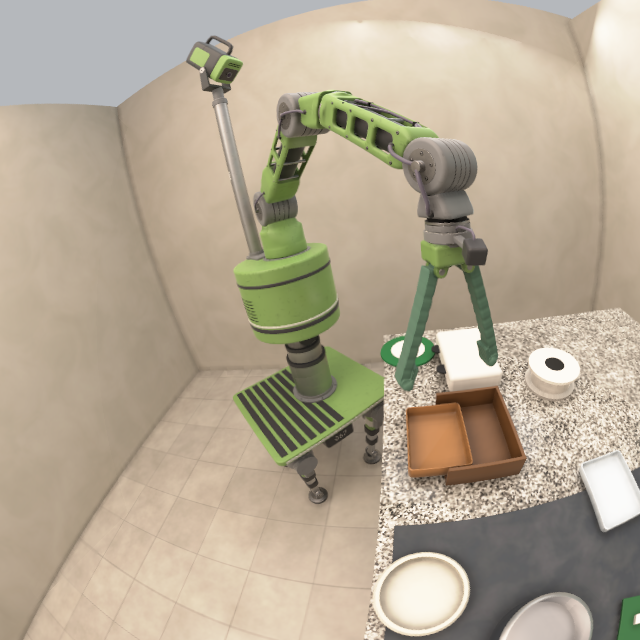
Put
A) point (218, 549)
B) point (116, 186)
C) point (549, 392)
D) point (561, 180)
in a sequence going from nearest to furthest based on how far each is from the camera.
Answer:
point (549, 392)
point (218, 549)
point (561, 180)
point (116, 186)

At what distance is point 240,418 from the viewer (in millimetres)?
1881

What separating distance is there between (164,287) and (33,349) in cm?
129.5

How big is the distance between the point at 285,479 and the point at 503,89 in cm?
264.9

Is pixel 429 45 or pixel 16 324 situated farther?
pixel 429 45

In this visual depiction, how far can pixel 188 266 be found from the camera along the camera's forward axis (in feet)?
6.773

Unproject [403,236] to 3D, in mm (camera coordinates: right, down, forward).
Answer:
(524, -524, 1683)

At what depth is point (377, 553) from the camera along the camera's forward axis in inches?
14.45

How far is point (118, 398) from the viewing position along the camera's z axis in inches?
63.58

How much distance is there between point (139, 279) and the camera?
6.349 feet

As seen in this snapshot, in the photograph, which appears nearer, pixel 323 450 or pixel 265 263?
pixel 265 263

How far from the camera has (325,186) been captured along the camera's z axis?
1625 millimetres

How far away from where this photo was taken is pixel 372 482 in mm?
1250

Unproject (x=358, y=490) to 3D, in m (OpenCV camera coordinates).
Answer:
(0.190, 0.843, 1.225)

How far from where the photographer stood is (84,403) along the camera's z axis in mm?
1328

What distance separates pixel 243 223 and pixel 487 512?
3.662ft

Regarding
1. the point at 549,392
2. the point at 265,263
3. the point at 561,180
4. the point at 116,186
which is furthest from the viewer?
the point at 116,186

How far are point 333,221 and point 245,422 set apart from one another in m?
1.464

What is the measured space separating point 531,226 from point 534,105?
0.836 m

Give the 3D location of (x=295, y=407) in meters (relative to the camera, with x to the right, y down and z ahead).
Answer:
(-0.101, 0.362, 1.138)

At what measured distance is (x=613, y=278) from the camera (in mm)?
1244

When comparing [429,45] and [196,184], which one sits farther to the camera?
[196,184]

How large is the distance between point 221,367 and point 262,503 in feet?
4.889
